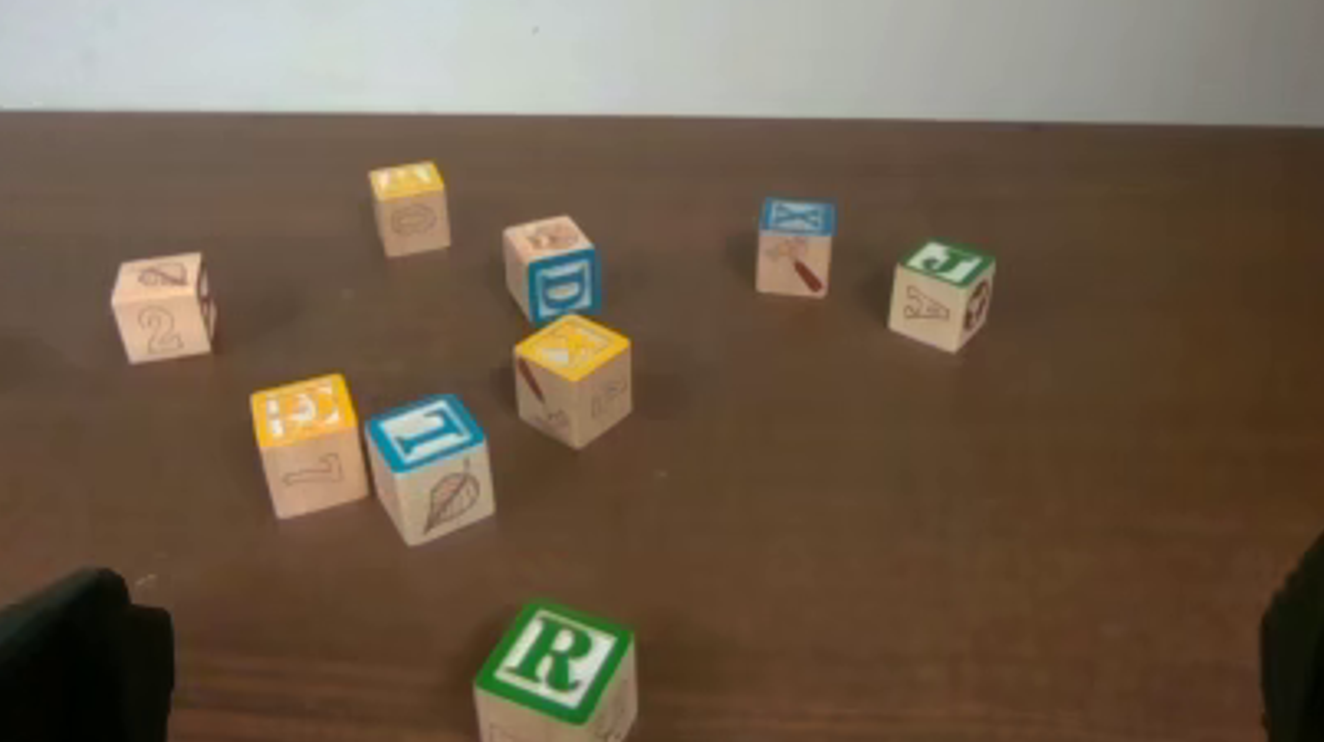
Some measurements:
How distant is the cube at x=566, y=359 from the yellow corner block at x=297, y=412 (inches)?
4

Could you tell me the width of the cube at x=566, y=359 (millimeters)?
40

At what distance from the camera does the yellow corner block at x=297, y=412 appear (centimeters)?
34

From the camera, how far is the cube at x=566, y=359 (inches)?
14

